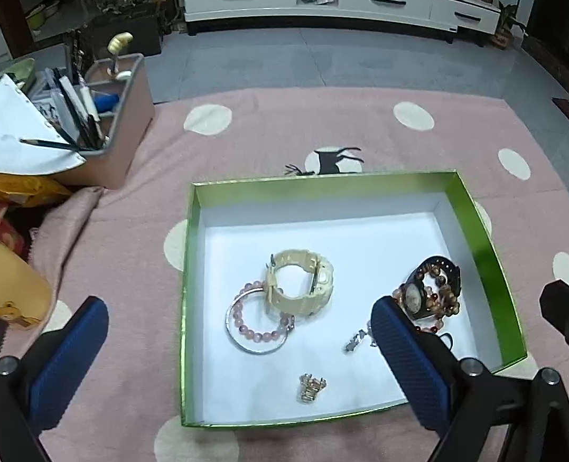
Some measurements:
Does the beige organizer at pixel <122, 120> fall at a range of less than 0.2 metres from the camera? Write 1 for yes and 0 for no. 0
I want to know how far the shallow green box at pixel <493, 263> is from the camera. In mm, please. 261 millimetres.
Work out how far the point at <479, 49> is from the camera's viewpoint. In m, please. 1.722 metres.
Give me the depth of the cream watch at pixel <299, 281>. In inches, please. 12.4 inches.
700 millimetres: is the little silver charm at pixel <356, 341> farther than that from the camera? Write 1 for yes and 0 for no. 0
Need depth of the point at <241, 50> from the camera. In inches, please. 56.2 inches.
